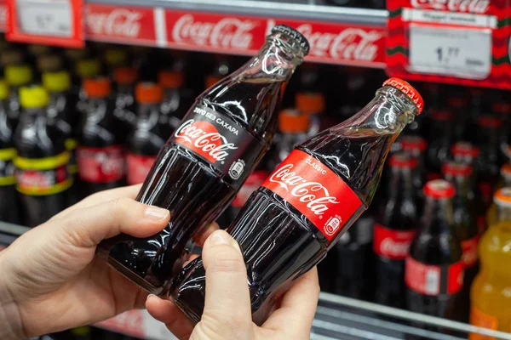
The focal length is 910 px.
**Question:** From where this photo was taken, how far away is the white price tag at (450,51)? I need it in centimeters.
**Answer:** 68.6 cm

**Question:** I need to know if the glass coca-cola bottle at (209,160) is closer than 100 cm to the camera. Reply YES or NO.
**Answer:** YES

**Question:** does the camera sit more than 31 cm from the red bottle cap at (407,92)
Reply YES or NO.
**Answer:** YES

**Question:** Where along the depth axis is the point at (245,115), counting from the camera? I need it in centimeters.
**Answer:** 64.5 cm

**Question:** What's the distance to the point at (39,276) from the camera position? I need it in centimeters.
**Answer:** 69.8 cm

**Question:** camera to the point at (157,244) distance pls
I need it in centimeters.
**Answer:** 65.1 cm

